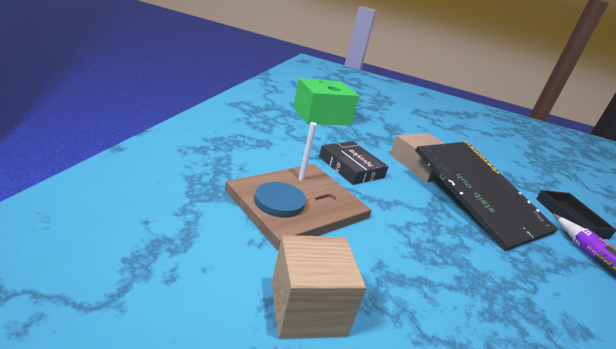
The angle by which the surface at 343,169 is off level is 89 degrees.
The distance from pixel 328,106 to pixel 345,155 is 11.0 cm.
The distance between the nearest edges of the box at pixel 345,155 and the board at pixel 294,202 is 2.4 cm.
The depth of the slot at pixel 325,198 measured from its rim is 0.3 cm.
